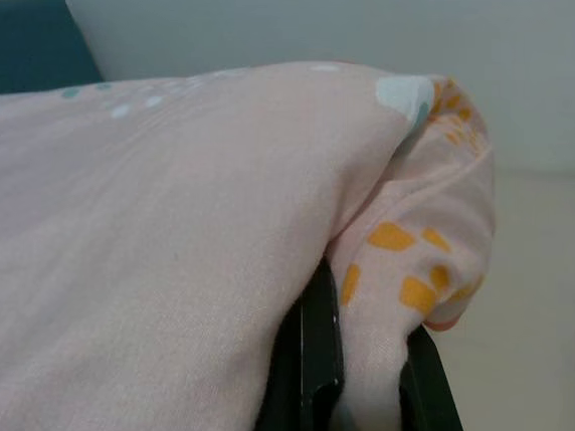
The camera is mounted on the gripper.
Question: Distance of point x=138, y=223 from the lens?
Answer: Roughly 9.7 centimetres.

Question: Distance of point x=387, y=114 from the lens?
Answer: Roughly 11.2 centimetres.

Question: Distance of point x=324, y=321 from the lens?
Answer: Roughly 7.0 centimetres.

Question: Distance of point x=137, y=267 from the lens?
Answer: Roughly 8.5 centimetres.

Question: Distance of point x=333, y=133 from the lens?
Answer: Roughly 10.3 centimetres.

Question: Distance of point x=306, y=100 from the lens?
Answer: Roughly 12.0 centimetres.

